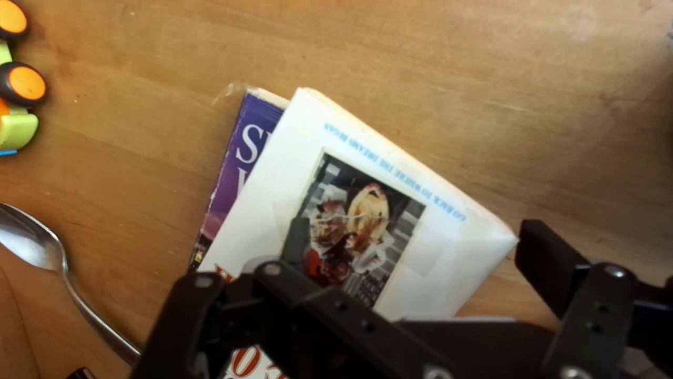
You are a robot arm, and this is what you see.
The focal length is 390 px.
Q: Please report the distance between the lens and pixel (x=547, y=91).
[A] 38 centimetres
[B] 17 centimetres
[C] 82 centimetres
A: [B] 17 centimetres
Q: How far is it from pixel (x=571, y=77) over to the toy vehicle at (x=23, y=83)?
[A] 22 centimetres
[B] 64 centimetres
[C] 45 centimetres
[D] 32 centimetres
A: [D] 32 centimetres
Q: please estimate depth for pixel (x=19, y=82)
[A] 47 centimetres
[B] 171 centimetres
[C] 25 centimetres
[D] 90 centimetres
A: [C] 25 centimetres
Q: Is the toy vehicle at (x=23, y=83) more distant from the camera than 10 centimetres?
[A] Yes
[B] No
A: [A] Yes
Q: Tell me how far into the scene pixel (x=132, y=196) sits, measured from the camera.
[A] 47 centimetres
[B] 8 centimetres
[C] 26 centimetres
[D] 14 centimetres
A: [C] 26 centimetres
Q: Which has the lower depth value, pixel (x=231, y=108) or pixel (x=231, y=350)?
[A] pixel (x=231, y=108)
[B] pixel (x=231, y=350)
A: [B] pixel (x=231, y=350)
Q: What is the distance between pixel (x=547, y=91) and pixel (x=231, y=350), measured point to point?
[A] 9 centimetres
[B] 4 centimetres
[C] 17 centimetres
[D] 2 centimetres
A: [C] 17 centimetres
